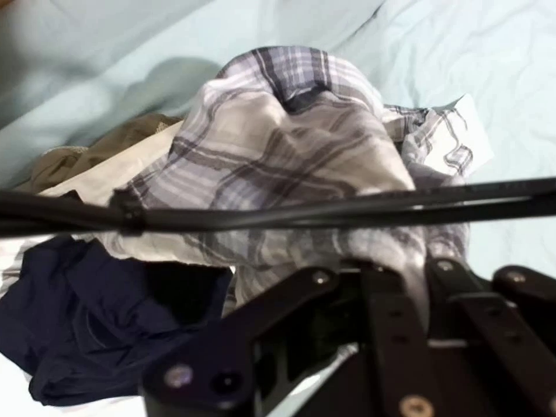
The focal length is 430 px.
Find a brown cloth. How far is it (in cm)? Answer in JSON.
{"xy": [65, 161], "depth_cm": 48.4}
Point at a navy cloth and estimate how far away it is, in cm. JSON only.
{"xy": [96, 311], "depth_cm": 38.2}
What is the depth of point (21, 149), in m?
0.48
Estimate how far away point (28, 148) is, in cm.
48.0
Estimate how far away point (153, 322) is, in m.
0.39
